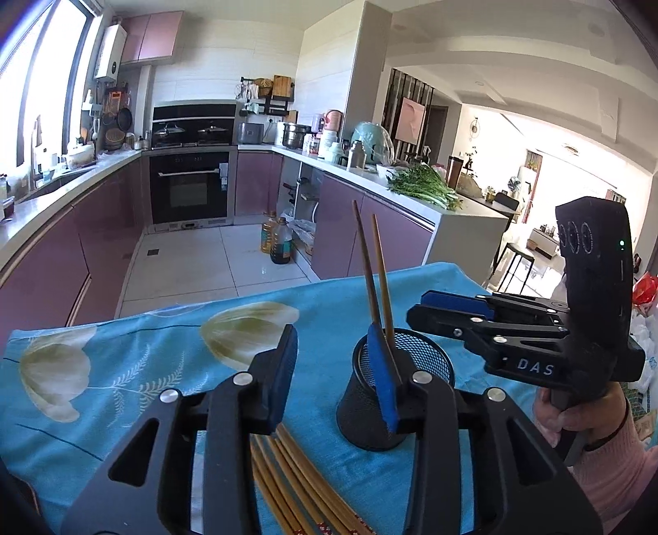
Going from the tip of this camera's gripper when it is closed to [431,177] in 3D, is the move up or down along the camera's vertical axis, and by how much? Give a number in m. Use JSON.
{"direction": "up", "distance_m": 0.375}

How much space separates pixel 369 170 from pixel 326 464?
4.345 ft

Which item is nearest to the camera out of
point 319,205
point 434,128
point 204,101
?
point 319,205

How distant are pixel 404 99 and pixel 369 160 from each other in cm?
229.6

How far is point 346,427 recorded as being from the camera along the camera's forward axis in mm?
210

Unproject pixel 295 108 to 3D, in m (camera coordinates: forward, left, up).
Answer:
(2.383, 0.404, 1.730)

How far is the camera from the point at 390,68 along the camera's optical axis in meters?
2.66

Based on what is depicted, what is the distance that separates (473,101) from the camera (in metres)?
3.31

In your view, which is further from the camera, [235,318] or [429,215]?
[429,215]

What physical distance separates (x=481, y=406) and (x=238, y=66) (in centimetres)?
304.3

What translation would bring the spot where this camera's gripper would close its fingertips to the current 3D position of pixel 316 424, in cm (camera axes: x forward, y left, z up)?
(8.9, 1.6, -12.4)

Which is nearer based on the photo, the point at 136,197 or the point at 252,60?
the point at 136,197

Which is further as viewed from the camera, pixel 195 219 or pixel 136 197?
pixel 195 219

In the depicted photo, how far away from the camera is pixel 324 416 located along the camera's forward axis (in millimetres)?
229

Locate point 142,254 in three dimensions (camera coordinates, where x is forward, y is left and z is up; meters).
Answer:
(1.643, 1.548, 0.096)

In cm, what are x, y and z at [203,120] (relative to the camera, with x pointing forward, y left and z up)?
(193.5, 124.8, 140.9)

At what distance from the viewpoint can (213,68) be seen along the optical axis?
1.82m

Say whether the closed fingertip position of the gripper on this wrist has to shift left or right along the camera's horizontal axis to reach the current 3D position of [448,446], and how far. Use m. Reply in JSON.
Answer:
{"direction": "right", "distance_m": 0.031}

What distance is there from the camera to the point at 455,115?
3.60 metres

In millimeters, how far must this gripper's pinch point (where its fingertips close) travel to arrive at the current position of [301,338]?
203

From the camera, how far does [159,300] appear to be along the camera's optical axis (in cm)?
129.8

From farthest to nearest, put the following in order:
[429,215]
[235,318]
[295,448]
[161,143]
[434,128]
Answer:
[434,128] → [161,143] → [429,215] → [235,318] → [295,448]

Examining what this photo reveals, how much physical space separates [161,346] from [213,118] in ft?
8.27

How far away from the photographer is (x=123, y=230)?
130.2 cm

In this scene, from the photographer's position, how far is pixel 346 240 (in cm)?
128.6

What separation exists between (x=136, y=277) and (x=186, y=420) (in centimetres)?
188.5

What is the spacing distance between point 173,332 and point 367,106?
6.454ft
